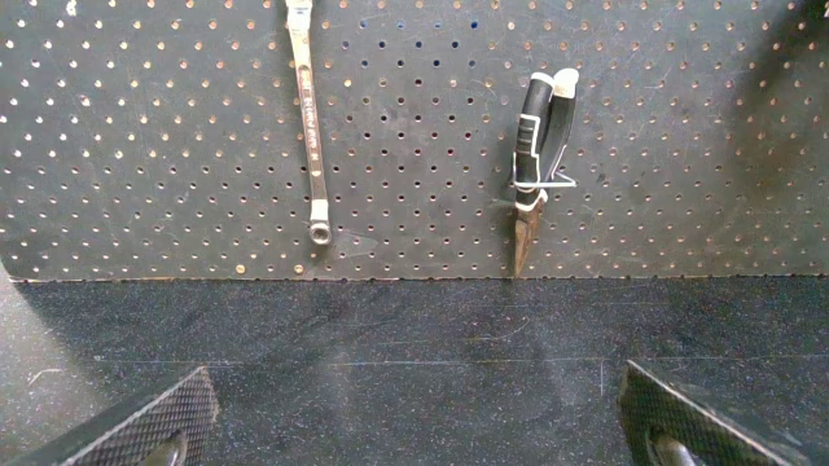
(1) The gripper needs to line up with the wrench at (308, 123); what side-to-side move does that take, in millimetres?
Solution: left: 87mm
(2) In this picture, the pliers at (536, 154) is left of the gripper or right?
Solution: right
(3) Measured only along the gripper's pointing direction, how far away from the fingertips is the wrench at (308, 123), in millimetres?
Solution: 238mm
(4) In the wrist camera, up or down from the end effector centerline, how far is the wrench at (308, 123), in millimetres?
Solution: up: 9mm
